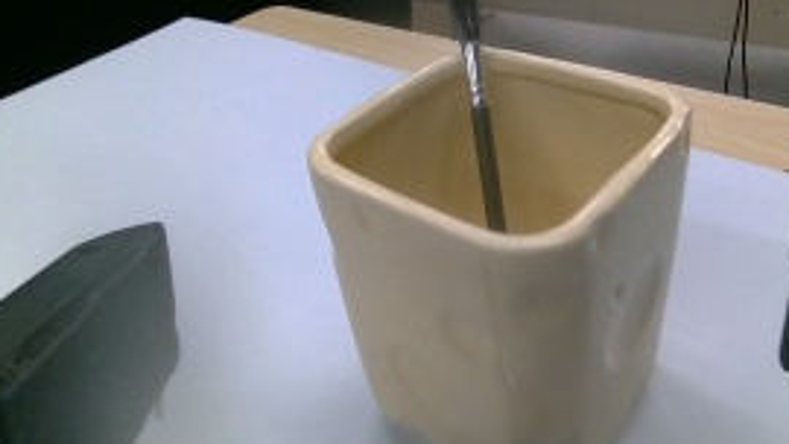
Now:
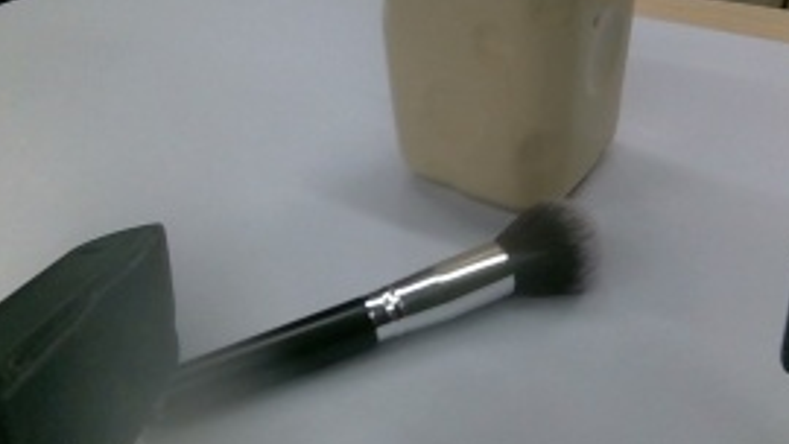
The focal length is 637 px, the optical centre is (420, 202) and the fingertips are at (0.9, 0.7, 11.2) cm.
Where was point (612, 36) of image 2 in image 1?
[645, 291]
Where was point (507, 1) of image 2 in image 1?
[481, 293]
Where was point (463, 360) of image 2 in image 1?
out of view
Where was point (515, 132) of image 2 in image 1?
[504, 433]
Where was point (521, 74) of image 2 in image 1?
[507, 375]
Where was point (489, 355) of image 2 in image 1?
out of view
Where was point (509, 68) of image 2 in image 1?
[491, 368]
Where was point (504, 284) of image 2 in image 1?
out of view
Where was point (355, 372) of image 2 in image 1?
out of view
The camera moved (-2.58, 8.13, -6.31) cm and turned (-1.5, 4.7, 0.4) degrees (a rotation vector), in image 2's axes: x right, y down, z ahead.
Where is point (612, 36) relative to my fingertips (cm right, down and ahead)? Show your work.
In image 1: (645, 291)
Lens distortion: small
With the camera's turn undone = (645, 291) rotated by (1.5, -4.7, -0.4) degrees = (588, 271)
Parallax in y = 271 - 36 = 235 px
Pixels from centre = 271 - 202 = 69 px
Depth = (focal length * move down - pixels from centre * move ahead) / parallax = (637 * 8.13 - 69 * (-6.31)) / 235 = (5178.81 - (-435.39)) / 235 = 5614.2 / 235 = 23.9 cm
Right of the camera = (x - centre x) * depth / focal length = (612 - 420) * 23.9 / 637 = 7.2 cm
Down from the camera = (y - centre y) * depth / focal length = (36 - 202) * 23.9 / 637 = -6.2 cm
From the fingertips = (right, down, depth) - fingertips = (7.2, -6.2, 23.9) - (0.9, 0.7, 11.2) = (6.3, -6.9, 12.7) cm
Between the fingers? no
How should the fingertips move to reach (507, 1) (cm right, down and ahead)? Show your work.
In image 1: (481, 293)
Lens distortion: small
With the camera's turn undone = (481, 293) rotated by (1.5, -4.7, -0.4) degrees = (429, 275)
Parallax in y = 275 - 1 = 274 px
Pixels from centre = 275 - 202 = 73 px
Depth = (focal length * move down - pixels from centre * move ahead) / parallax = (637 * 8.13 - 73 * (-6.31)) / 274 = (5178.81 - (-460.63)) / 274 = 5639.44 / 274 = 20.6 cm
Right of the camera = (x - centre x) * depth / focal length = (507 - 420) * 20.6 / 637 = 2.8 cm
Down from the camera = (y - centre y) * depth / focal length = (1 - 202) * 20.6 / 637 = -6.5 cm
From the fingertips = (right, down, depth) - fingertips = (2.8, -6.5, 20.6) - (0.9, 0.7, 11.2) = (1.9, -7.2, 9.4) cm
Between the fingers? no
